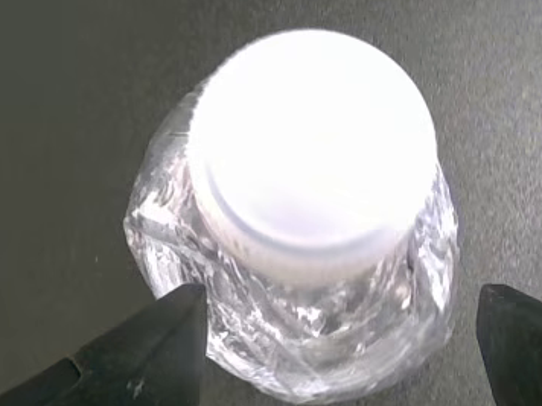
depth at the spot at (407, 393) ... 24.9 cm
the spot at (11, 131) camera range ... 28.6 cm
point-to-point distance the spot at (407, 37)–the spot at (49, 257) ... 19.2 cm
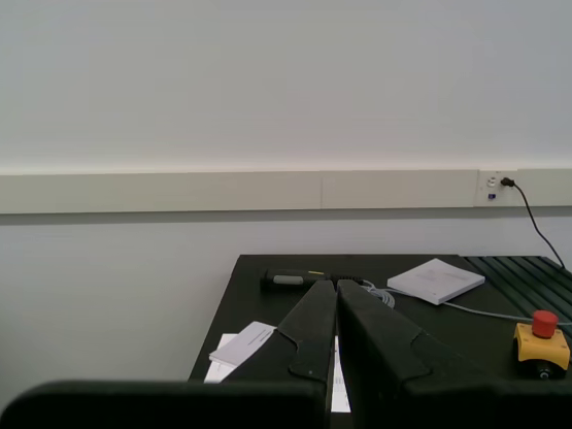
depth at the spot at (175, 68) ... 106.2 cm
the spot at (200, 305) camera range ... 125.1 cm
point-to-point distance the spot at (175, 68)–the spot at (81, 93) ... 25.8 cm
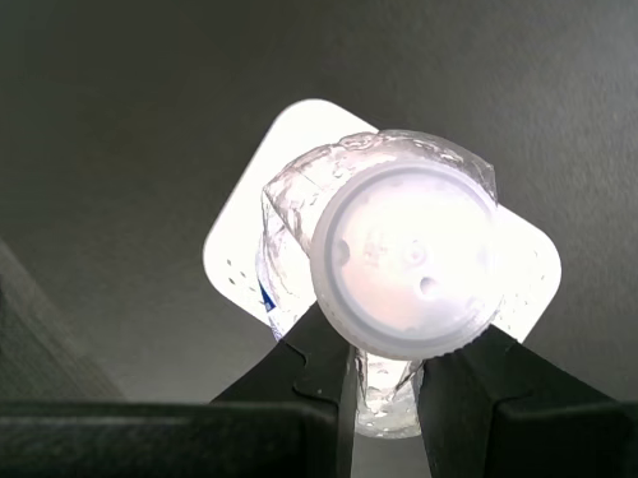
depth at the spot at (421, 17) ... 33.1 cm
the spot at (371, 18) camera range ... 33.5 cm
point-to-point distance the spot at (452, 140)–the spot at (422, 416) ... 27.6 cm
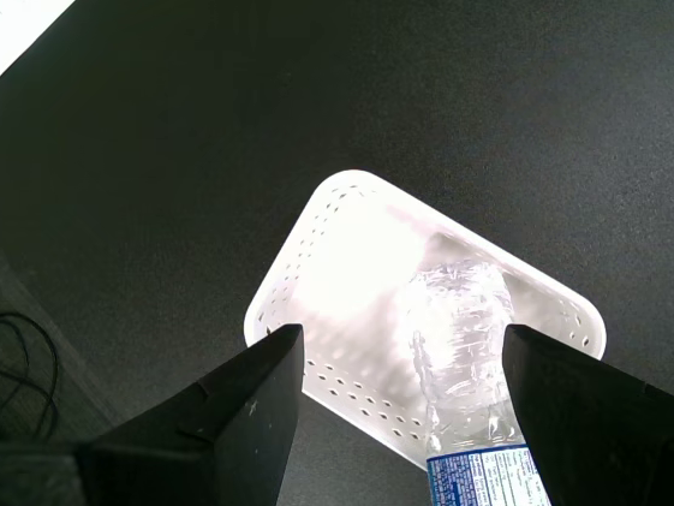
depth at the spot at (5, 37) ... 39.0 cm
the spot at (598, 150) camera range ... 30.6 cm
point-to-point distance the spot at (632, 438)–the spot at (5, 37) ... 49.0 cm
